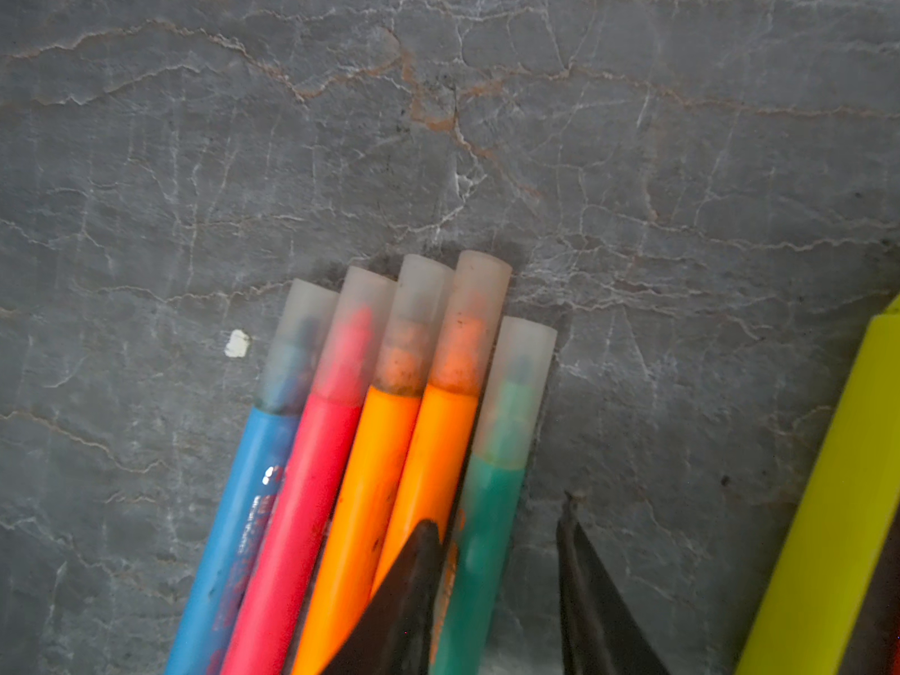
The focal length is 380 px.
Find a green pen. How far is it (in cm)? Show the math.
Pixel: (489, 526)
Endpoints: (461, 493), (517, 506)
Size in pixels = √((517 - 461)² + (506 - 493)²) = 57 px
Actual size ≈ 1.5 cm
Distance = focal length × actual size / size in pixels = 380 × 1.5 / 57 = 10.0 cm
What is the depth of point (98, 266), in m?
0.13
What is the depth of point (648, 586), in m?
0.10
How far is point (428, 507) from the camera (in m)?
0.10
